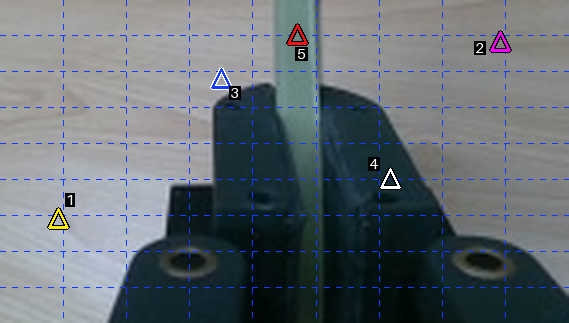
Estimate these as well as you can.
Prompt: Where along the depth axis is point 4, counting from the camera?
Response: 8.5 centimetres

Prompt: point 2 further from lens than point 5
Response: yes

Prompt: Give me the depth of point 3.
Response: 29.5 centimetres

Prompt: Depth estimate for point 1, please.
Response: 28.8 centimetres

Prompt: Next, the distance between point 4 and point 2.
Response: 20.1 centimetres

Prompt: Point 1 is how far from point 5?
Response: 20.8 centimetres

